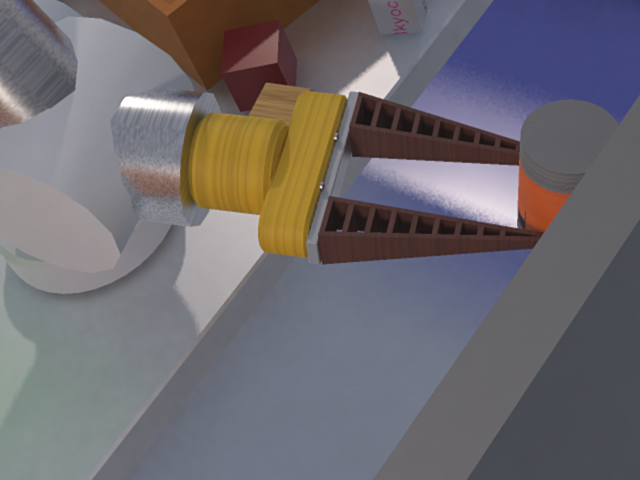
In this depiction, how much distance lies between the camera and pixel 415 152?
717mm

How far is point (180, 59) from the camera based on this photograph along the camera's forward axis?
0.94m

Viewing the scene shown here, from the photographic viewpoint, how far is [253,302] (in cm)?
85.1

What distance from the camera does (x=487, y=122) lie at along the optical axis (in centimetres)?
173.7

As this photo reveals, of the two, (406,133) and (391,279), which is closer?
(406,133)

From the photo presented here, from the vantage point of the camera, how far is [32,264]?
2.786ft

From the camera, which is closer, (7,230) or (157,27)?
(7,230)

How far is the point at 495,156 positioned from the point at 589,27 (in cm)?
113.2

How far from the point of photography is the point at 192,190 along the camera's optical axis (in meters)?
0.71

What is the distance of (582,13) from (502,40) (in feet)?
0.36

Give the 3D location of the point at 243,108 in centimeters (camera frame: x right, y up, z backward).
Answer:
(-5.2, 8.9, -91.8)

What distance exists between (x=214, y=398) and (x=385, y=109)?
938 mm

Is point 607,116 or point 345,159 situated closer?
point 607,116

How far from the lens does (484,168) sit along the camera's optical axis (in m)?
1.70

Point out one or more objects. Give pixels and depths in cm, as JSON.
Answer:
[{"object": "block", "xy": [256, 61], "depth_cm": 88.7}]

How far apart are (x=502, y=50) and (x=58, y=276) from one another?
1.07m

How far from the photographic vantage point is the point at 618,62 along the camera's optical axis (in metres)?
1.73

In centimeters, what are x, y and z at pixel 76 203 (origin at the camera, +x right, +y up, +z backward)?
(-12.3, 1.8, -67.9)
